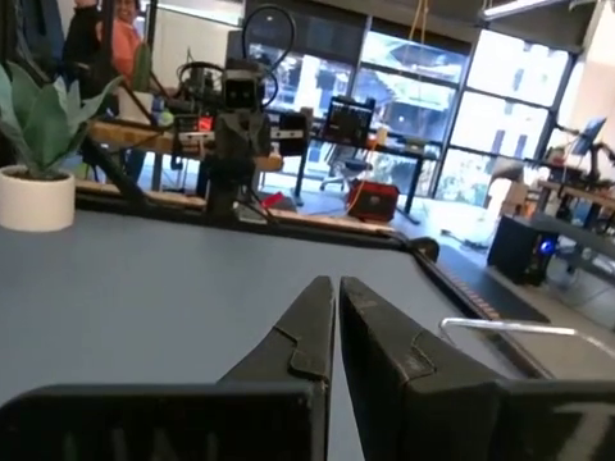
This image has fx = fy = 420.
(1) Where along the depth axis is pixel 420,274, counting from the camera?
(A) 0.7 metres (B) 0.4 metres
Solution: A
(2) Find which of pixel 294,121 and pixel 563,18 lies farther from the camera.
(A) pixel 294,121 (B) pixel 563,18
Solution: B
(3) I need to know: is pixel 310,183 over 3 metres from the camera?
(A) Yes (B) No
Solution: A
(4) How far is pixel 27,121 from me, looking through this camera?
(A) 0.5 metres (B) 1.1 metres (C) 0.1 metres (D) 0.3 metres
Solution: A
(5) I want to know how far pixel 557,161 is from the camera.
(A) 3.9 metres (B) 13.9 metres (C) 2.0 metres (D) 7.3 metres
Solution: A
(6) the depth at pixel 345,85?
(A) 2.2 metres (B) 4.7 metres
Solution: B
